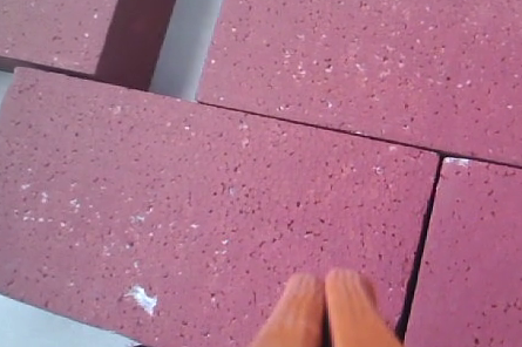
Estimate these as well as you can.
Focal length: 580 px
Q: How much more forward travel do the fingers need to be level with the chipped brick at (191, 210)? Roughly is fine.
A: approx. 16 centimetres
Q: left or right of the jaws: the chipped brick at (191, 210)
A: left
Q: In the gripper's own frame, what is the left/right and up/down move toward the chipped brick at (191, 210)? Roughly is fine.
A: 7 centimetres to the left, then 5 centimetres down
